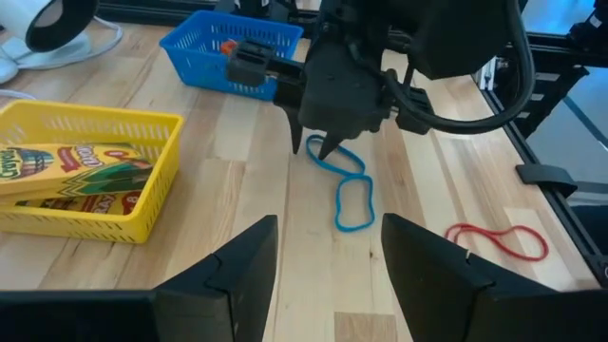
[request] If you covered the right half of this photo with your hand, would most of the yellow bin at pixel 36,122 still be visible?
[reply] yes
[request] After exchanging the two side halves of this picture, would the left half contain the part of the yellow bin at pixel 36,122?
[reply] no
